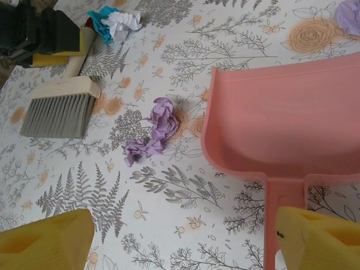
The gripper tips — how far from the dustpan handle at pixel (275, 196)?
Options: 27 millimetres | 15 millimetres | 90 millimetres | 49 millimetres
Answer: 90 millimetres
